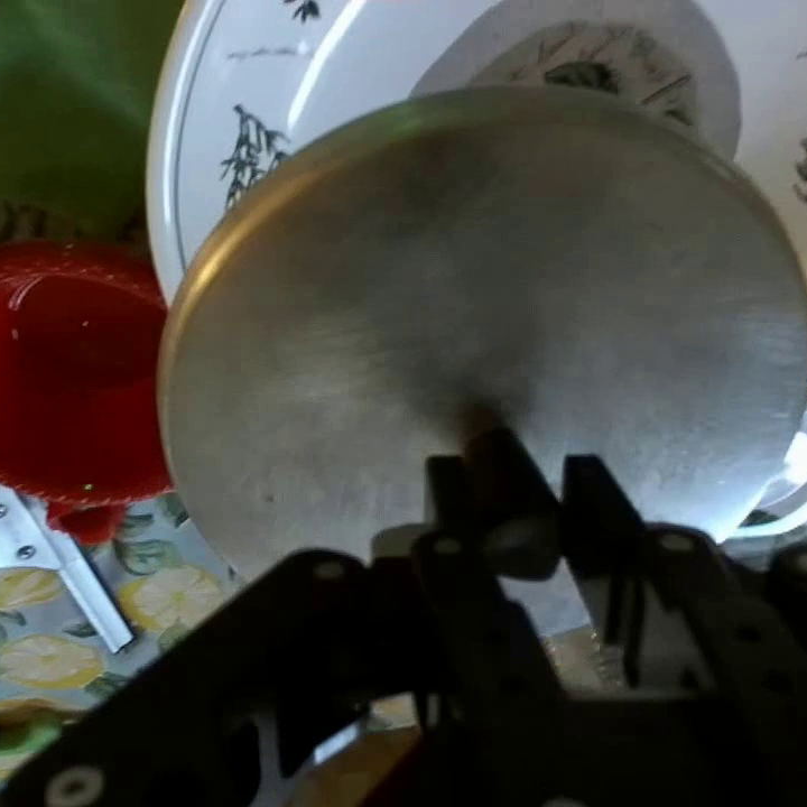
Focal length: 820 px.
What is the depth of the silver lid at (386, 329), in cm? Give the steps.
Real span: about 13.2 cm
Endpoints: (161, 351), (805, 290)
Span in pixels = sqrt((805 - 161)^2 + (351 - 290)^2) = 647 px
Distance = focal length * real span / span in pixels = 820 * 13.2 / 647 = 16.7 cm
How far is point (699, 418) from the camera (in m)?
0.18
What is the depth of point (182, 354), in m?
0.16
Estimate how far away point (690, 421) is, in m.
0.18
